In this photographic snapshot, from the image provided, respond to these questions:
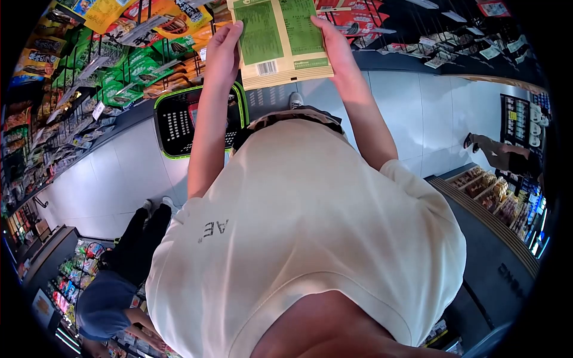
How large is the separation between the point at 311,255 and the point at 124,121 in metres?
1.866

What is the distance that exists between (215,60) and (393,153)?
37.3 cm

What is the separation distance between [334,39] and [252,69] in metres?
0.140

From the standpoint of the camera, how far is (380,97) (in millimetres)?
1297

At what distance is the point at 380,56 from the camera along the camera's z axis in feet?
3.146

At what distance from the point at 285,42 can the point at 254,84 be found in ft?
0.286

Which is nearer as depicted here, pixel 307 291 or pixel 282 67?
pixel 307 291

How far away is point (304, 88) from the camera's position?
121.4 centimetres

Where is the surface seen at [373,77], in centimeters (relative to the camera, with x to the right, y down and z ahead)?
(75.0, -71.6, 116.5)

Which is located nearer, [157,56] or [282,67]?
[282,67]

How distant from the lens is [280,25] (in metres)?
0.225

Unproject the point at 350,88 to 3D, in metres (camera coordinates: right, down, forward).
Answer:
(0.123, -0.134, 0.268)

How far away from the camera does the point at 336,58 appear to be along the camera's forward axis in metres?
0.241

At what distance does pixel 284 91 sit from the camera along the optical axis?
1.219m

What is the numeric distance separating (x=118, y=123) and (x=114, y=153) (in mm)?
426

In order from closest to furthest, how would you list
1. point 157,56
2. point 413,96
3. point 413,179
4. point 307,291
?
point 307,291 → point 413,179 → point 157,56 → point 413,96

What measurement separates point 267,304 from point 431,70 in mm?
1880

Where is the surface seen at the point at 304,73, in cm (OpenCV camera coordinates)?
(4.4, -15.3, 26.5)

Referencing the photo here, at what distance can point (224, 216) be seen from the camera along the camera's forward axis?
0.626 feet

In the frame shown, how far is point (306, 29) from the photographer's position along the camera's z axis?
23.0 cm

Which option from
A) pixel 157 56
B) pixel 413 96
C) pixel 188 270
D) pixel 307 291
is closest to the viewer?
pixel 307 291

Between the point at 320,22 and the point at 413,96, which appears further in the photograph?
the point at 413,96

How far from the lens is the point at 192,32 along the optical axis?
419 mm
